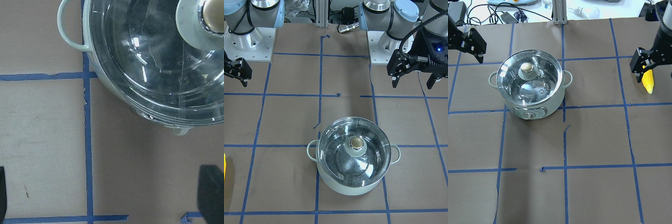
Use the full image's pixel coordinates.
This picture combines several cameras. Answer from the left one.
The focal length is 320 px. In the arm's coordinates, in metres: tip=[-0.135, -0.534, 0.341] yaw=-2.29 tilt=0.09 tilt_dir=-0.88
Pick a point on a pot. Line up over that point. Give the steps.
Pot: at (127, 92)
Where the gripper would land: (87, 96)
Gap right in the image ≈ 0.042 m
Gap up in the image ≈ 0.020 m
Image right, in the arm's axes = (cos(yaw), sin(yaw)) = (cos(-2.29), sin(-2.29)) = (-0.659, -0.752)
Image up, in the arm's axes = (-sin(yaw), cos(yaw)) = (0.752, -0.659)
Move = gap right · image right + gap up · image up = 0.042 · (-0.659, -0.752) + 0.020 · (0.752, -0.659) = (-0.013, -0.045) m
New position = tip + move = (-0.135, -0.534) + (-0.013, -0.045) = (-0.148, -0.579) m
Distance to move = √((-0.013)² + (-0.045)²) = 0.047 m
Lined up already (within 0.02 m)? 0.047 ≥ 0.02, so no
